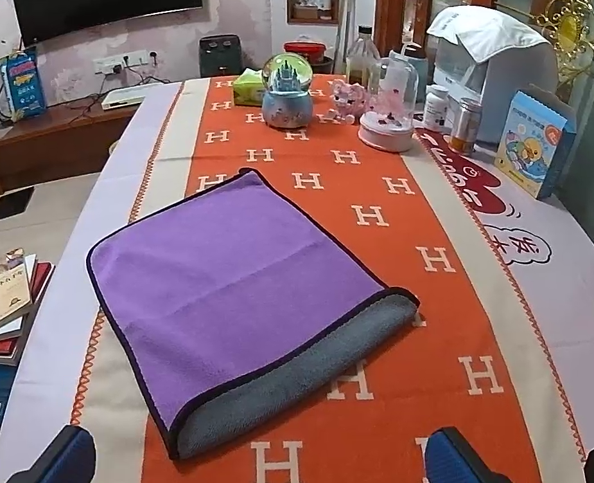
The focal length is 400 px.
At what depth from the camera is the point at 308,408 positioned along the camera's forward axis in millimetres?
339

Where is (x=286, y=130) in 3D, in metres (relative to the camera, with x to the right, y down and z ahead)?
(-0.018, -0.223, 0.777)

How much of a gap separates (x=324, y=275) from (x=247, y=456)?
0.751ft

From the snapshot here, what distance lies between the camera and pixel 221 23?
203.7 centimetres

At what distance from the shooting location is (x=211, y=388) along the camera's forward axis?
0.318 m

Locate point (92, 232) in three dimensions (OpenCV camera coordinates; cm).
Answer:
(-29.4, -2.3, 52.6)

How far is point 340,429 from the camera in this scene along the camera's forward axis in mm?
324

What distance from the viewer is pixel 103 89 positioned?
2.147 m

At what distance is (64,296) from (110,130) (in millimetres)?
1835

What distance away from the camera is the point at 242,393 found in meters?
0.327

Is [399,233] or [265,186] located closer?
[399,233]

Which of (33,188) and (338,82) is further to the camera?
(33,188)

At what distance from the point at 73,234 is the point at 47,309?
146 mm

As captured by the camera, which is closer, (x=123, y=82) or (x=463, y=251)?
(x=463, y=251)

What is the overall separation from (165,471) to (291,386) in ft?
0.448

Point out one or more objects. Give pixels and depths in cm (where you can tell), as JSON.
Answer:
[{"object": "snow globe", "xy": [288, 92], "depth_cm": 74.3}, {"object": "glass dome", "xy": [390, 108]}, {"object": "blue box", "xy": [538, 146], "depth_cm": 63.2}, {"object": "purple towel", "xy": [233, 288], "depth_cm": 44.3}, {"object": "white appliance", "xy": [493, 69], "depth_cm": 69.3}]

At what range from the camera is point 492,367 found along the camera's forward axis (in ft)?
1.251

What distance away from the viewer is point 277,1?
1927 millimetres
